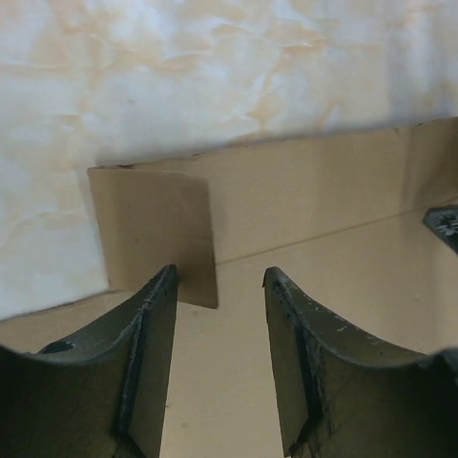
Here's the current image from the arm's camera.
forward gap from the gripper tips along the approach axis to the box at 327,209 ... 0.07 metres
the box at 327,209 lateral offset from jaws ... right 0.06 metres
